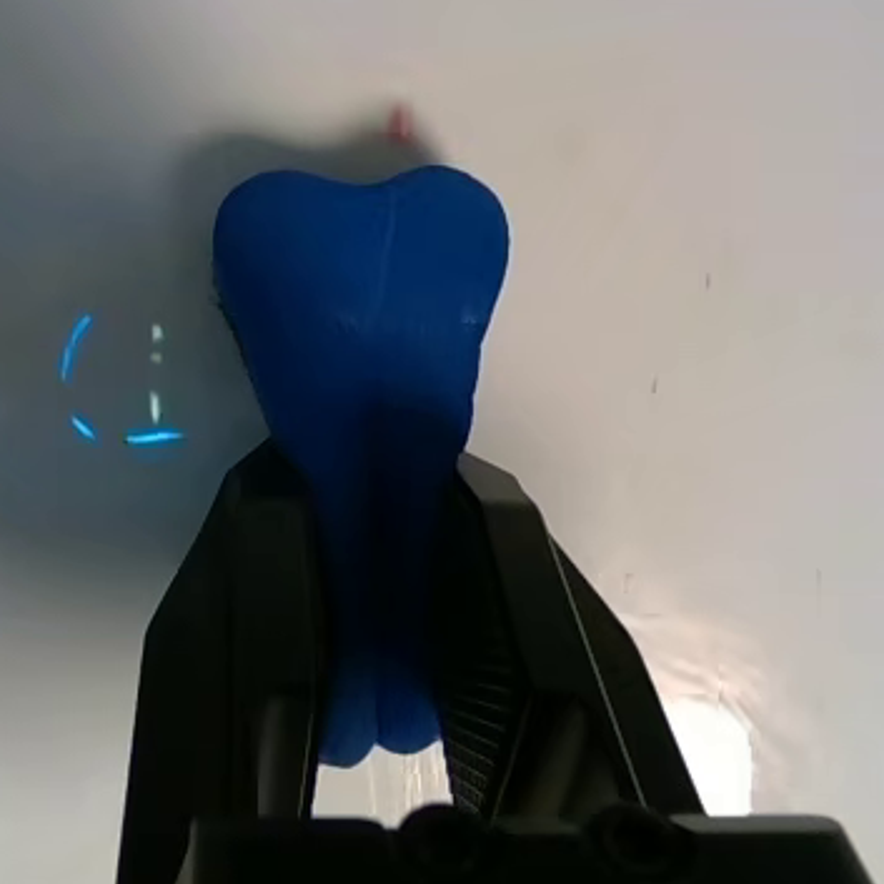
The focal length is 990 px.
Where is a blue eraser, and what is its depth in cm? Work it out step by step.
Location: (361, 289)
Endpoints: (358, 186), (377, 742)
Size in the image = sqrt((377 - 358)**2 + (742 - 186)**2) = 556 px
Real size ~ 7.0 cm
Depth = focal length * real size / size in the image = 990 * 7.0 / 556 = 12.5 cm
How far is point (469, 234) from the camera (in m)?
0.12
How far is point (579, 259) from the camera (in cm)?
14.2
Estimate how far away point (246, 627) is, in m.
0.09
